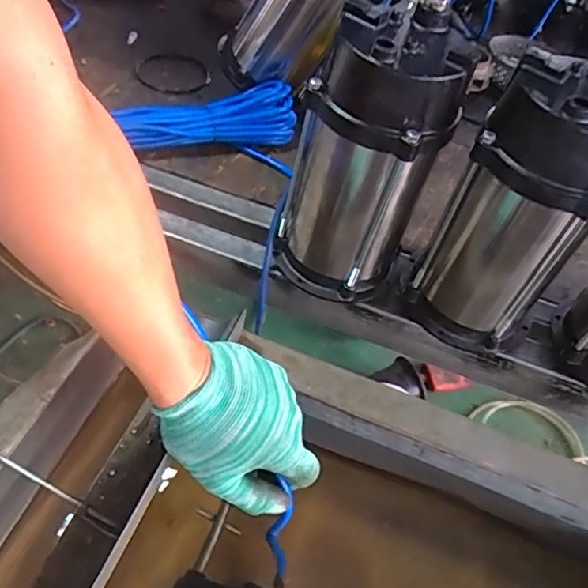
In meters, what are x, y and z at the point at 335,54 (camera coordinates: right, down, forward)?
(0.031, -0.182, 0.428)

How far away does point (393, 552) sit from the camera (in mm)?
562

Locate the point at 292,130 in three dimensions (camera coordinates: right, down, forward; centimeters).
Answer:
(-0.3, -21.2, 73.5)

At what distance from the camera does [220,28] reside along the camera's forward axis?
0.93 m

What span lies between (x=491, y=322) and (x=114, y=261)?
367 mm

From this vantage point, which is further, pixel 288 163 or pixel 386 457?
pixel 288 163

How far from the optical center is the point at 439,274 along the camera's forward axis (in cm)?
55.2

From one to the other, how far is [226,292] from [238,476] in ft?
0.93

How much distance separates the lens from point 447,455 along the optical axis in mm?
504

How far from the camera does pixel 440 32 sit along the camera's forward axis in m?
0.45

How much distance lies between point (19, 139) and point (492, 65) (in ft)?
2.61

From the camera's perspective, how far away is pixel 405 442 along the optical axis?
512 mm

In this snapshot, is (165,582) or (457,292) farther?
(457,292)

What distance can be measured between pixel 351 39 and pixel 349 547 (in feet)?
1.52

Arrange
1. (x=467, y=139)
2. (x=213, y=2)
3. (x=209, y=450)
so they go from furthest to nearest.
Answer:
1. (x=213, y=2)
2. (x=467, y=139)
3. (x=209, y=450)

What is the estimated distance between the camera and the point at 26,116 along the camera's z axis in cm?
24.2

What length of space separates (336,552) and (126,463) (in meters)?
0.24

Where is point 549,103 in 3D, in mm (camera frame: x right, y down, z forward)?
(177, -132, 393)

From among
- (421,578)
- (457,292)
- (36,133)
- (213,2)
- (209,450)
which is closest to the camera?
(36,133)

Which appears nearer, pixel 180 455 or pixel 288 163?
pixel 180 455

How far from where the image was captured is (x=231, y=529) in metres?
0.56

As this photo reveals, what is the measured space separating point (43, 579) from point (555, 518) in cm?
42.4

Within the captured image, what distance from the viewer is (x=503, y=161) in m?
0.43
